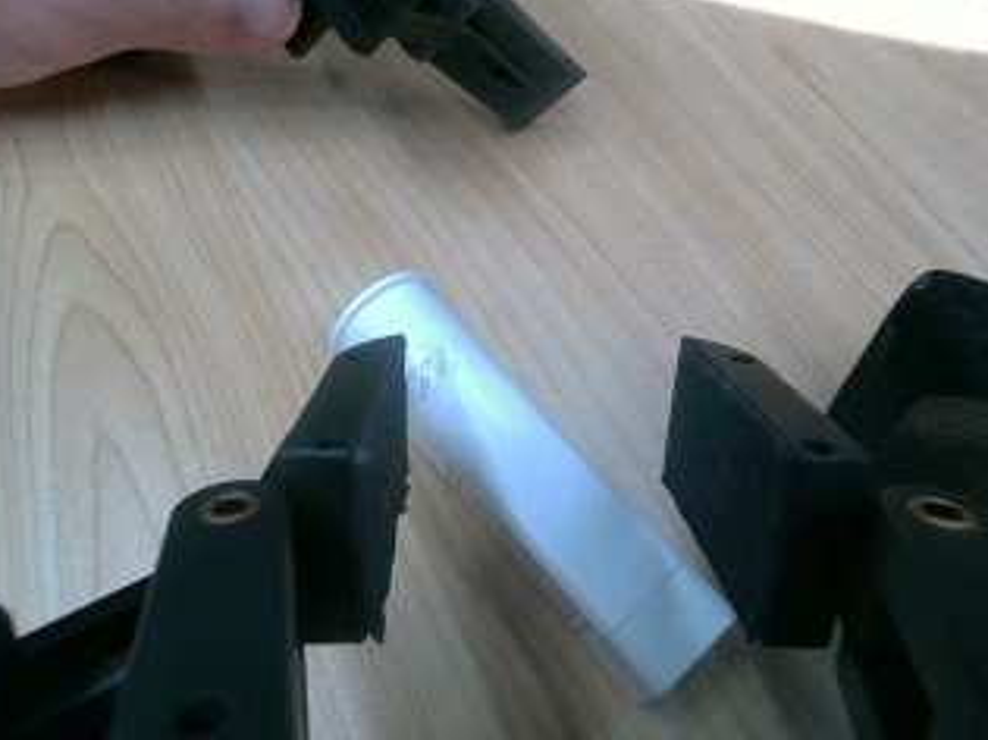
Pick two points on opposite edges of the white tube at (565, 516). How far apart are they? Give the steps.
True size ≈ 8.7 cm
Opposite edges: (368, 292), (692, 662)
Size in pixels = √((692 - 368)² + (662 - 292)²) = 492 px
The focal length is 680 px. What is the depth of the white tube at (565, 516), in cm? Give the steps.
Depth = focal length × true size / size in pixels = 680 × 8.7 / 492 = 12.0 cm
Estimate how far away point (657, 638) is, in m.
0.108
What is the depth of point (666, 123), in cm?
20.2
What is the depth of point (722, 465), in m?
0.086
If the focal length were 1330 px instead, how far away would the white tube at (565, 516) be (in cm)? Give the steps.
Depth = focal length × true size / size in pixels = 1330 × 8.7 / 492 = 23.5 cm
